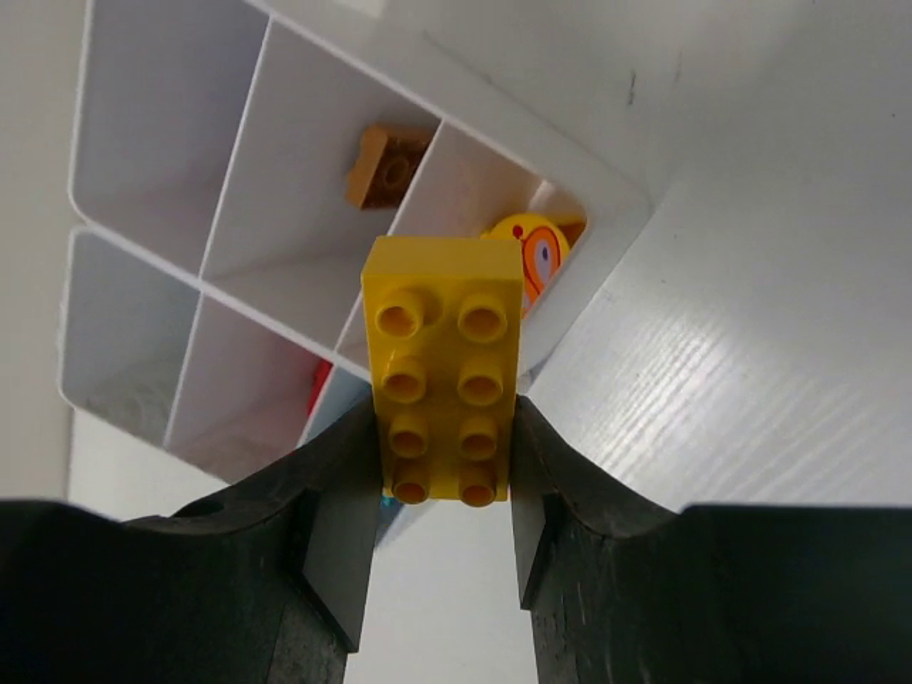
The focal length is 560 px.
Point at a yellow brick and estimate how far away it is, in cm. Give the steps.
Pixel: (442, 364)
Opposite edges: (371, 371), (516, 371)
Size in pixels = 516 - 371 = 145 px
Real size ≈ 3.1 cm
Distance = focal length · real size / size in pixels = 560 · 3.1 / 145 = 12.0 cm
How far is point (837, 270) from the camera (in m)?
0.19
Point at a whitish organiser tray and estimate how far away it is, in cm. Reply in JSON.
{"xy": [257, 86], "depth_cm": 16.2}
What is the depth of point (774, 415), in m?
0.21
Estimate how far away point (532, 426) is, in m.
0.12
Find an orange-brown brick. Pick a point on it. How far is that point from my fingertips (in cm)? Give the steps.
Where the fingertips would meet: at (446, 410), depth ≈ 14.9 cm
Orange-brown brick: at (382, 164), depth ≈ 20.8 cm
Forward = object depth - fingertip depth = 20.8 - 14.9 = 5.9 cm
Right of the fingertips ≈ -2.6 cm
Down from the fingertips ≈ -8.4 cm
Distance = √(forward² + right² + down²) = √(5.9² + (-2.6)² + (-8.4)²) = 10.6 cm
